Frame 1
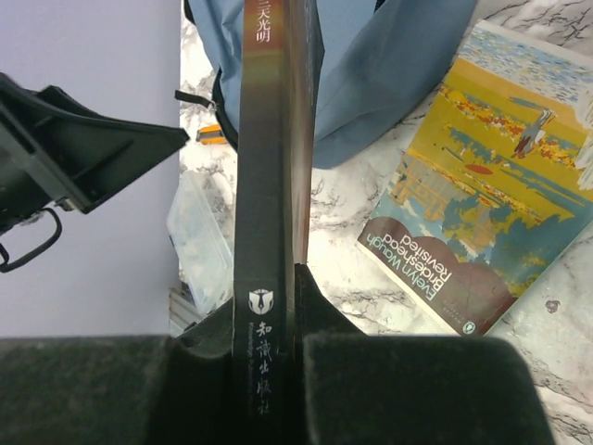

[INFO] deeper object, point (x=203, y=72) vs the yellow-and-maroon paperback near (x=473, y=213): point (x=203, y=72)
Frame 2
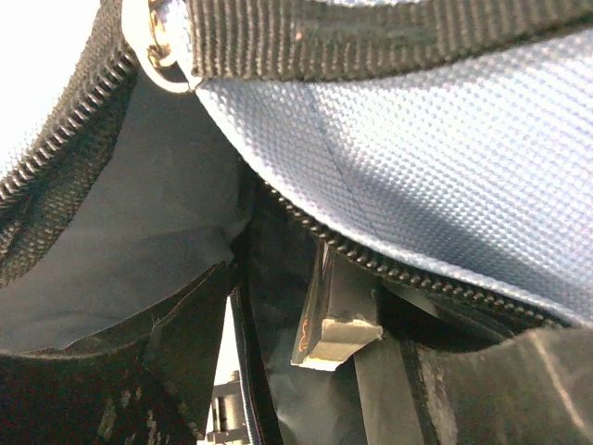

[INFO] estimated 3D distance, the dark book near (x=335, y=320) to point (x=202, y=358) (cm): 4.9
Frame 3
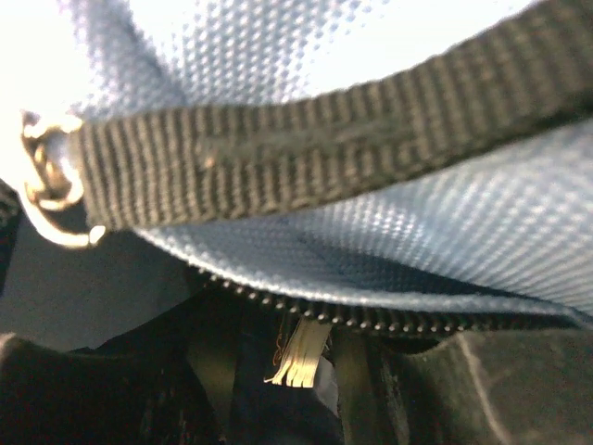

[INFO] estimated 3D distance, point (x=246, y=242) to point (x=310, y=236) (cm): 1.2
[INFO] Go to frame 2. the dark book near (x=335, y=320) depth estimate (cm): 9.0
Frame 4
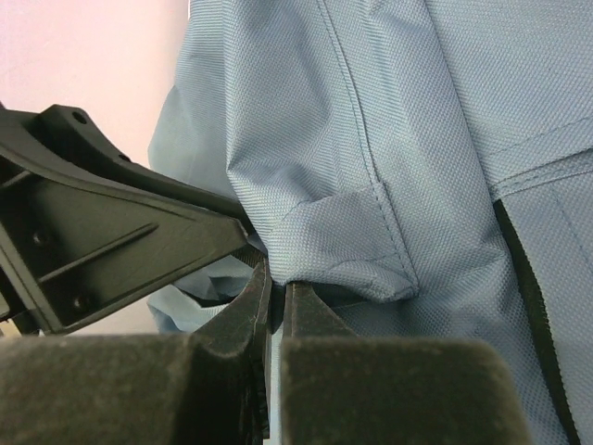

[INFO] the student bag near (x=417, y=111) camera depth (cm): 11.7
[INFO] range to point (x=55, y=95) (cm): 52.6
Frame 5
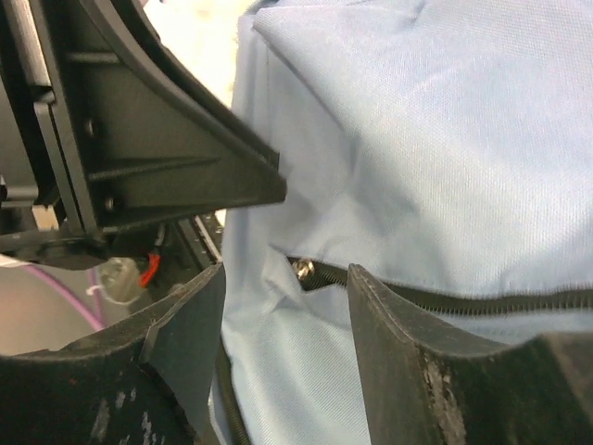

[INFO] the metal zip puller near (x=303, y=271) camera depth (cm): 18.3
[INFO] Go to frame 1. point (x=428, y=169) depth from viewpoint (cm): 27.8
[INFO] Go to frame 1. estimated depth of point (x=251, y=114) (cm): 9.2
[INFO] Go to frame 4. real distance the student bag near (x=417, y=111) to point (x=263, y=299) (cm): 7.7
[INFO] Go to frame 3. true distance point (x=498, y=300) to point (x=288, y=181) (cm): 4.6
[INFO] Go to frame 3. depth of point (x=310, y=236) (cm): 7.0
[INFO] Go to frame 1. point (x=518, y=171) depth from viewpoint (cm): 23.4
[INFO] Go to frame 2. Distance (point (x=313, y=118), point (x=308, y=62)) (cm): 1.0
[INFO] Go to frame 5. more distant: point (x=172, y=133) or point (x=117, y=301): point (x=117, y=301)
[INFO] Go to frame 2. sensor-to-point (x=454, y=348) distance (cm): 6.4
